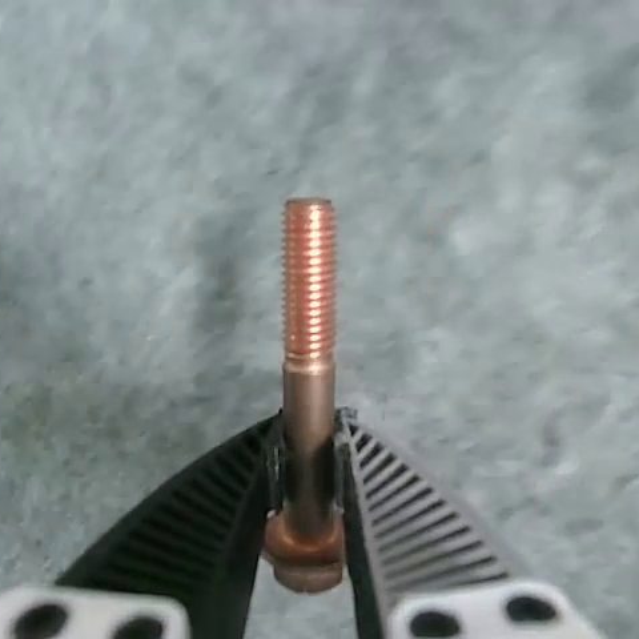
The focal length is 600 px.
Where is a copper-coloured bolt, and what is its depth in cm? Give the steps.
Location: (304, 535)
Opposite edges: (304, 199), (304, 590)
Size in the image = 590 - 199 = 391 px
Physical size: about 7.8 cm
Depth = focal length * physical size / size in the image = 600 * 7.8 / 391 = 12.0 cm
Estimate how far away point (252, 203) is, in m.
0.158
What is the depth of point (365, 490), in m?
0.101
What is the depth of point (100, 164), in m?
0.165
